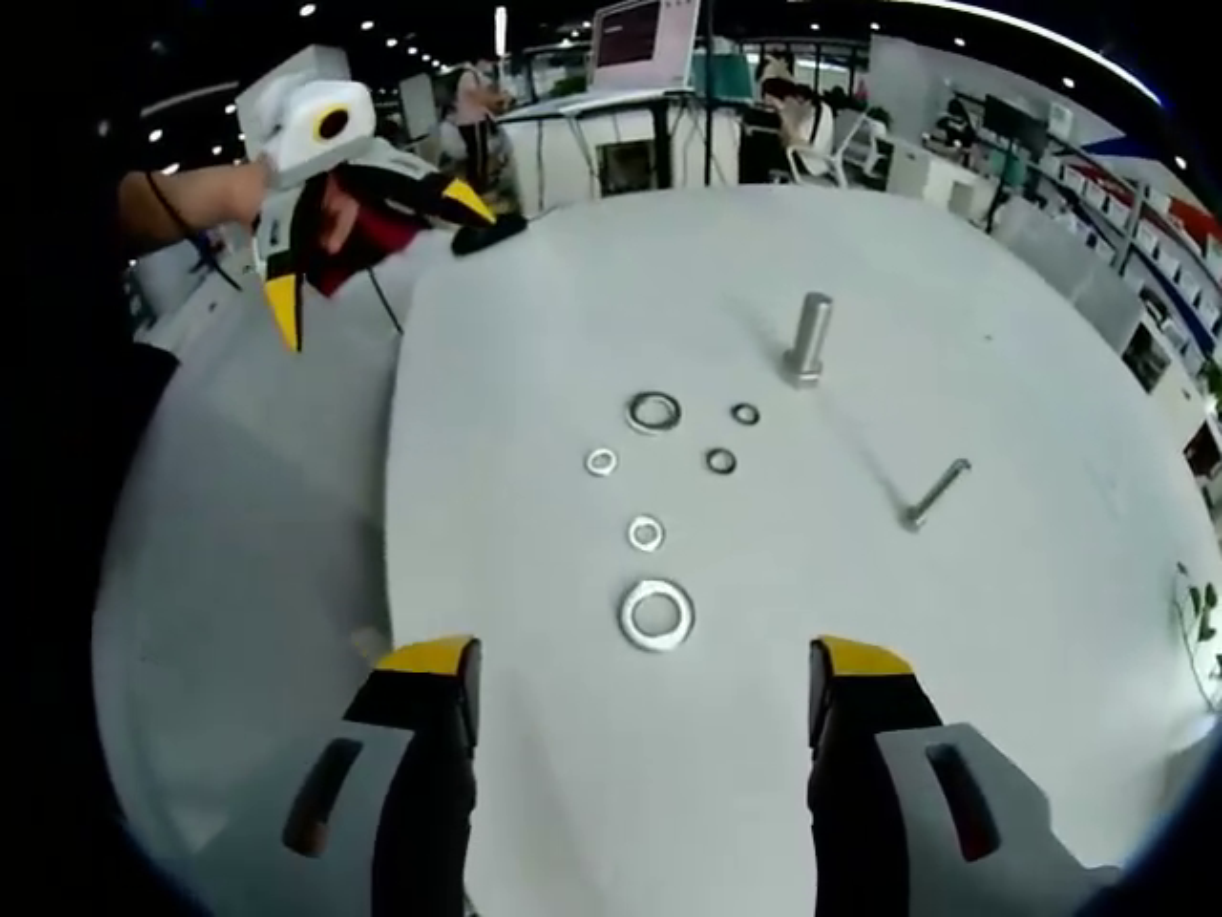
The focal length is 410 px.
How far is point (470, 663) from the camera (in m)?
0.089
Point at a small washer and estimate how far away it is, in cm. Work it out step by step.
Location: (652, 587)
Edge pixels: (619, 615), (694, 615)
Apparent span = 694 - 619 = 75 px
Real span ≈ 3.5 cm
Depth = focal length · real span / apparent span = 410 · 3.5 / 75 = 19.1 cm
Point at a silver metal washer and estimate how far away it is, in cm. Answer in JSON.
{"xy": [600, 463], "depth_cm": 23.5}
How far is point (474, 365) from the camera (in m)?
0.301
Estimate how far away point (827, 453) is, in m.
0.227
